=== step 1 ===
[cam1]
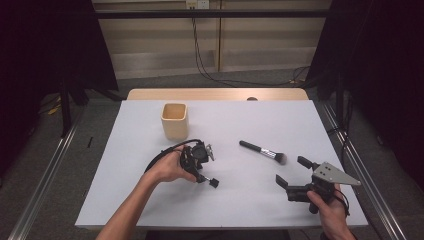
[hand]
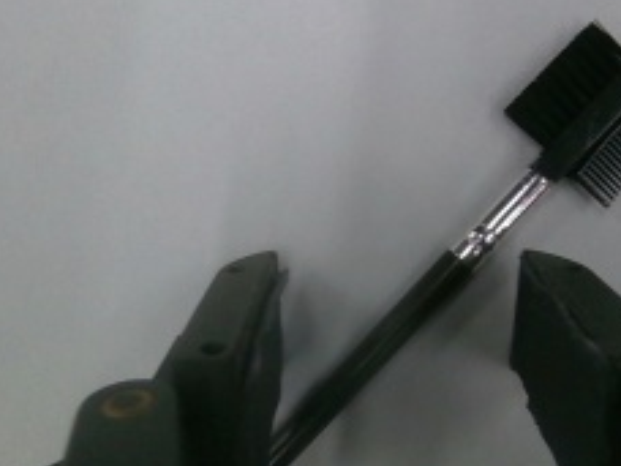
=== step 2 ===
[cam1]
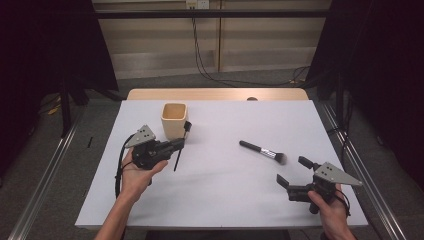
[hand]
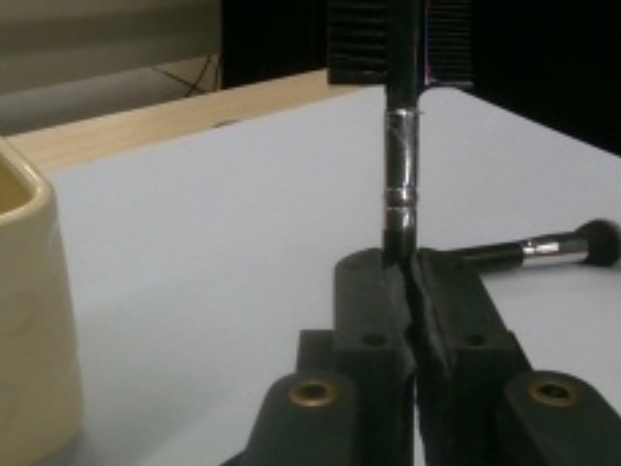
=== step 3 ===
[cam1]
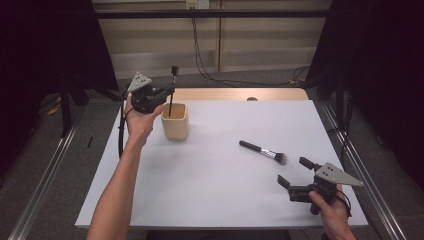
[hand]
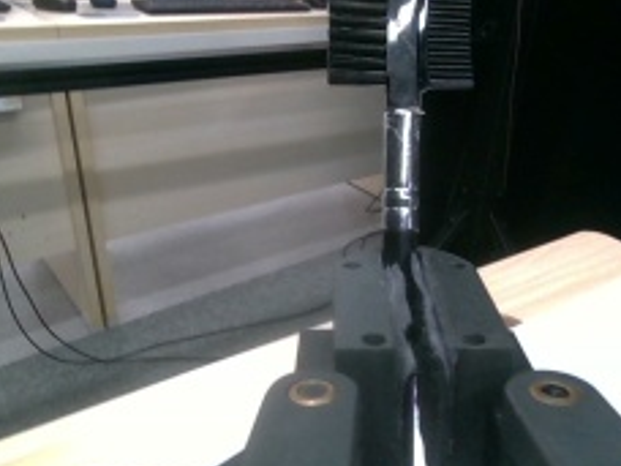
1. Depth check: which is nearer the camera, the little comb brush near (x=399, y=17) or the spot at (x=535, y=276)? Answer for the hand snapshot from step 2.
the little comb brush near (x=399, y=17)
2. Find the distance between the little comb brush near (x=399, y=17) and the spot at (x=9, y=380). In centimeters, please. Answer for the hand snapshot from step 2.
17 cm
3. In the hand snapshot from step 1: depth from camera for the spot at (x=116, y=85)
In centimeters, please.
11 cm
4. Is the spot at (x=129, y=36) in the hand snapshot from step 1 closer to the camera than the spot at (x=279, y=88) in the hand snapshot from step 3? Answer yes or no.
yes
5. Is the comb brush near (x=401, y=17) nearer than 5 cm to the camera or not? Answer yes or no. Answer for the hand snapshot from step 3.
no
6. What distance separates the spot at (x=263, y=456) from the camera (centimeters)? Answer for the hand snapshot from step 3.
6 cm
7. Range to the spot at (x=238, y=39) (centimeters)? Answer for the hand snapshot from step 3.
109 cm
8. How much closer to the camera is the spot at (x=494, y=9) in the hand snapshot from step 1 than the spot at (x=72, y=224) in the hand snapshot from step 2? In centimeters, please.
24 cm
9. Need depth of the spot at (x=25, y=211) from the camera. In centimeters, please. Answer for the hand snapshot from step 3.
127 cm
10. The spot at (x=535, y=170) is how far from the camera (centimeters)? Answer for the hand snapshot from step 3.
145 cm
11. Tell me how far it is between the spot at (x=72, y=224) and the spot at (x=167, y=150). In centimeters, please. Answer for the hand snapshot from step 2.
11 cm
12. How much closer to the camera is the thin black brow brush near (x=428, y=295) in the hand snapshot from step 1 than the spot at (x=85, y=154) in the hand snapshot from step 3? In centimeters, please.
121 cm
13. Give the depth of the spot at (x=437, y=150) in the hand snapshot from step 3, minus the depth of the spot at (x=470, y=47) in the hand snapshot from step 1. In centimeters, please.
132 cm
